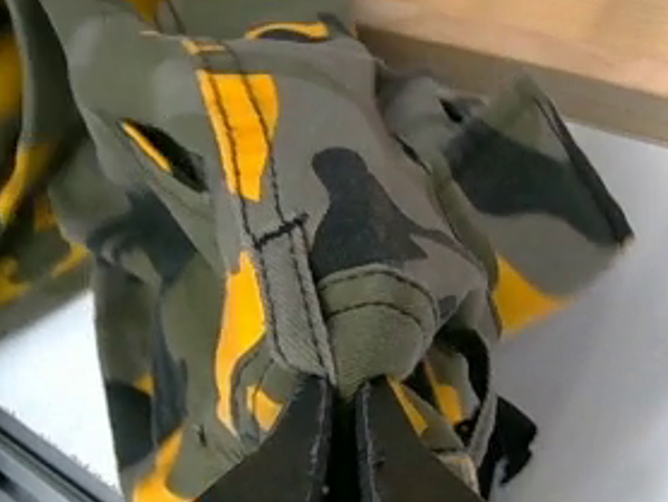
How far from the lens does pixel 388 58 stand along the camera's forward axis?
0.468 metres

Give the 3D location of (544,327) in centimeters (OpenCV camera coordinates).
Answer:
(9.6, 3.5, 42.6)

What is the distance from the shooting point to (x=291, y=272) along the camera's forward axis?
6.06 inches

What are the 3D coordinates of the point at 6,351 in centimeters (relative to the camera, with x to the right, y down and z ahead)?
(-19.2, 5.9, 55.4)

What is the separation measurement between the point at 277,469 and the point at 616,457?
1.079 feet

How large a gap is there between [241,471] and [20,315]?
48.0 centimetres

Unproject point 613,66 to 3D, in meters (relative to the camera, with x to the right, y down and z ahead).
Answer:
(0.118, -0.078, 0.395)

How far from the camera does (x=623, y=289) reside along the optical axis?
1.366 feet

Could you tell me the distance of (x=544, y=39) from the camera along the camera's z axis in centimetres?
41.4

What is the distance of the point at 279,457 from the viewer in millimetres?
102

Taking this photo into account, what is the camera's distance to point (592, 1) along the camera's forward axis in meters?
0.464

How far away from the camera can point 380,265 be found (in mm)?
152

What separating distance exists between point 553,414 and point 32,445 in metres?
0.291

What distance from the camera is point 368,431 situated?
111mm

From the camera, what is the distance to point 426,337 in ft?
0.478
